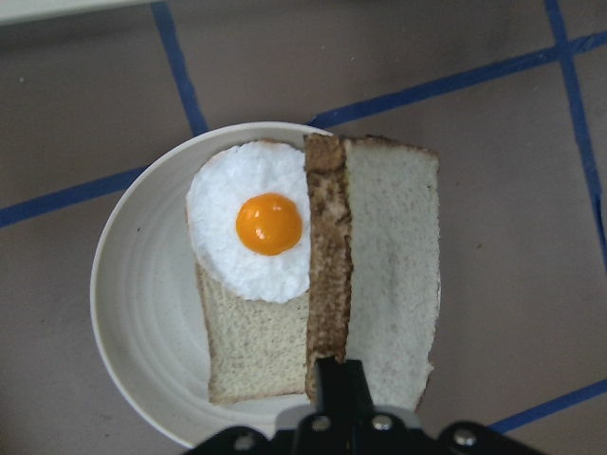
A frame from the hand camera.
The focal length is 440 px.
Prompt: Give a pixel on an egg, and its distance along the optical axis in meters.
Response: (x=269, y=224), 0.242 meters

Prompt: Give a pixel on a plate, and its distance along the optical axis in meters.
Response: (x=123, y=314), 0.252 meters

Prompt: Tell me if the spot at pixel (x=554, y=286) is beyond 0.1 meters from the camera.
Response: yes

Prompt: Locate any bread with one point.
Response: (x=392, y=275)

